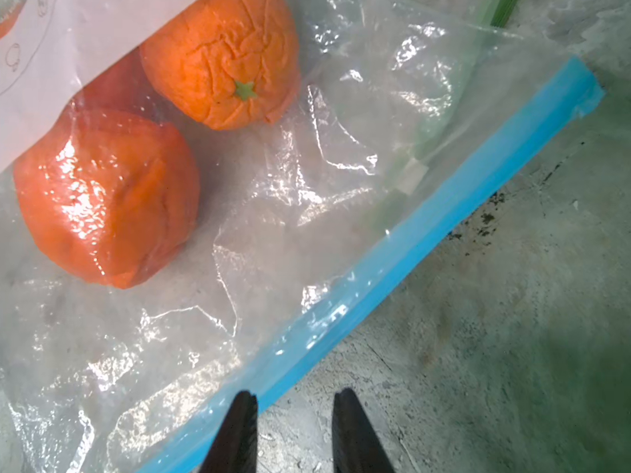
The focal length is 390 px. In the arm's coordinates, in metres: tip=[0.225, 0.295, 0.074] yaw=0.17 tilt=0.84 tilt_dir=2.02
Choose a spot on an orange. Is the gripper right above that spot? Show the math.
Orange: pixel (219, 59)
Where the gripper would land: (336, 380)
Offset right in the picture ≈ -0.032 m
Offset up in the picture ≈ 0.110 m
Picture right, in the arm's axes = (cos(yaw), sin(yaw)) = (cos(0.17), sin(0.17)) = (0.986, 0.169)
Picture up, in the arm's axes = (-sin(yaw), cos(yaw)) = (-0.169, 0.986)
Move = offset right × picture right + offset up × picture up = -0.032 × (0.986, 0.169) + 0.110 × (-0.169, 0.986) = (-0.050, 0.103) m
Goal = tip + move = (0.225, 0.295) + (-0.050, 0.103) = (0.175, 0.398) m
Distance to move = √((-0.050)² + 0.103²) = 0.114 m
Lined up (within 0.02 m)? 0.114 ≥ 0.02, so no
